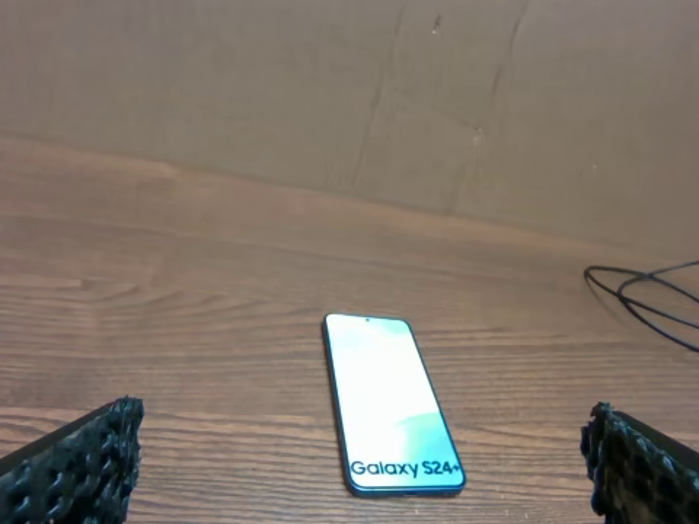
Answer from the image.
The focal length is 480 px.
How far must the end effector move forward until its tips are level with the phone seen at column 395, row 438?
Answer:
15 centimetres
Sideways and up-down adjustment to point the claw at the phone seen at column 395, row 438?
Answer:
right by 2 centimetres, down by 16 centimetres
